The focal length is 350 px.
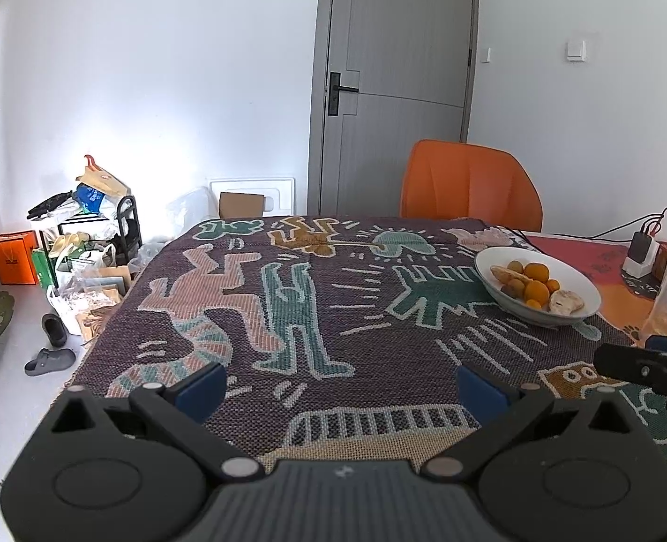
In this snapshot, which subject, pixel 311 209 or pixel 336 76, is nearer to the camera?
pixel 336 76

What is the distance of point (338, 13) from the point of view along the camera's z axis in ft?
4.721

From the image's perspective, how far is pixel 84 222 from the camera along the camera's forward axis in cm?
156.5

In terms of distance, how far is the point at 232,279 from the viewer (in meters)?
0.467

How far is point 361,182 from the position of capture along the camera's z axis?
188.6 cm

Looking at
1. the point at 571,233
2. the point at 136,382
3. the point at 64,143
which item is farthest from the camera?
the point at 64,143

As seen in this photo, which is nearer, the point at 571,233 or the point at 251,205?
the point at 571,233

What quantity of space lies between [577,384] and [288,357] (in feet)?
1.033

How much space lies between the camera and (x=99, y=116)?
149.6cm

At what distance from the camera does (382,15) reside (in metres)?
1.463

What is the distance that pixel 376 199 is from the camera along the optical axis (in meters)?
1.943

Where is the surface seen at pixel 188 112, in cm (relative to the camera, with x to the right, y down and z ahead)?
(-76.7, -83.8, 159.0)

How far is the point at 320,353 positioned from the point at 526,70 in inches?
61.75

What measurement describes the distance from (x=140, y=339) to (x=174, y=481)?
1.124 ft

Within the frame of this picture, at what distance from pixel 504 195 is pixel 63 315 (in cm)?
170.5

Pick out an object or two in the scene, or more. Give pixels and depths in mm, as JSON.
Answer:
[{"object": "white bowl", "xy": [581, 284], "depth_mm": 444}, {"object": "orange chair", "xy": [471, 187], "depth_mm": 984}]

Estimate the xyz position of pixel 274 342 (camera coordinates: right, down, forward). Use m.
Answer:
(-0.062, 0.075, 0.357)

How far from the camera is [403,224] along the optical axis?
688mm
